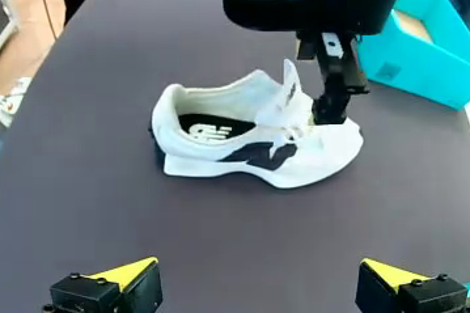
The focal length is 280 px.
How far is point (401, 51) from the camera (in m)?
0.429
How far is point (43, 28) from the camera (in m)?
1.355
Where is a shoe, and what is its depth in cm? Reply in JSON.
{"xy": [255, 136], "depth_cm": 30.6}
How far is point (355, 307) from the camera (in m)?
0.333
